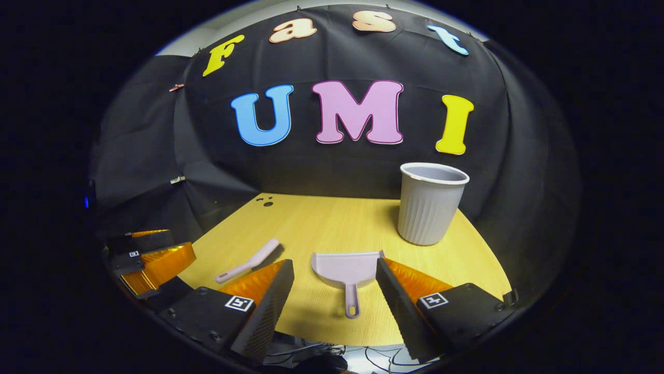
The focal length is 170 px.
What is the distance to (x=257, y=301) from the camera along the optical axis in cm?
6.4

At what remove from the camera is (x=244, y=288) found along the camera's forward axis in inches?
2.96

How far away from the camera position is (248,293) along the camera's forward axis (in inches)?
2.77

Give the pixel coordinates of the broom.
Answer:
[249,265]

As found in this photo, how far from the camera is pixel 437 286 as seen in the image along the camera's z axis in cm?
6.9

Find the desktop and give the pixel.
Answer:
[332, 228]

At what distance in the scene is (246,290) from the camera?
0.241 feet

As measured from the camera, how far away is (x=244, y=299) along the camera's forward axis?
5.9 centimetres

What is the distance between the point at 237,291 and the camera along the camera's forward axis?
0.231 ft

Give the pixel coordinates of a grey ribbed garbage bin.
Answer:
(430, 202)

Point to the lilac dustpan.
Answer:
[347,269]

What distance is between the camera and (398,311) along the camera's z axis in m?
0.067
